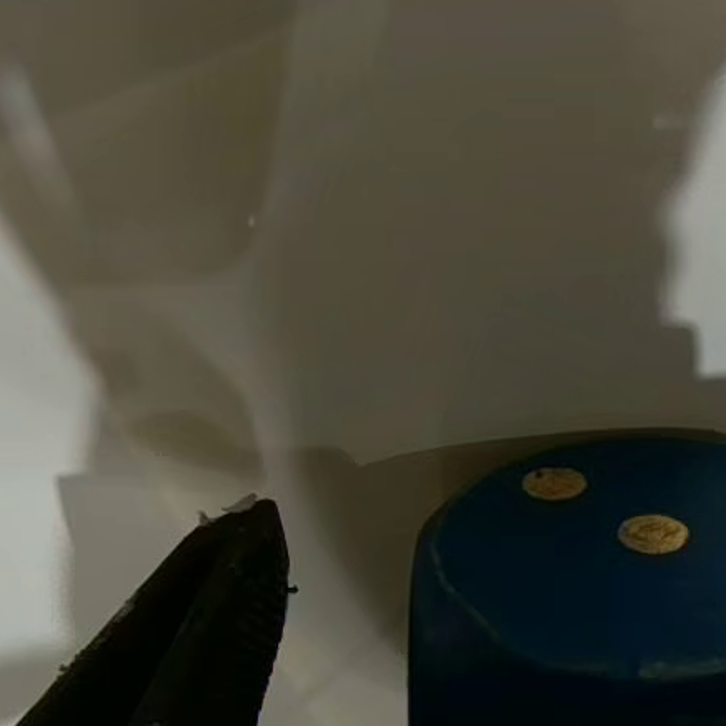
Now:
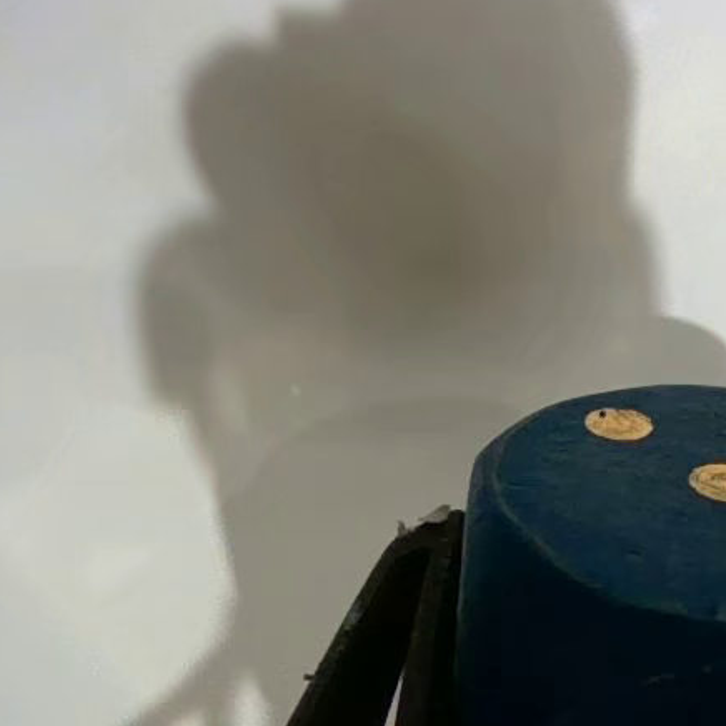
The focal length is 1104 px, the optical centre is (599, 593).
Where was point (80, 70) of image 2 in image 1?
out of view
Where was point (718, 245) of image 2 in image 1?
out of view
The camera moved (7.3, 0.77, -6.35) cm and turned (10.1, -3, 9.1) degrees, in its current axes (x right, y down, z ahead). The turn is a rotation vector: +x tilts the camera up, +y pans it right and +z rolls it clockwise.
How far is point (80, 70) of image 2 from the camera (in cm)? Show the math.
Same point in image 1: out of view, so can't triangulate
Estimated depth ≈ 16.3 cm
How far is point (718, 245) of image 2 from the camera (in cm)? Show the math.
Same point in image 1: out of view, so can't triangulate
Estimated depth ≈ 18.5 cm
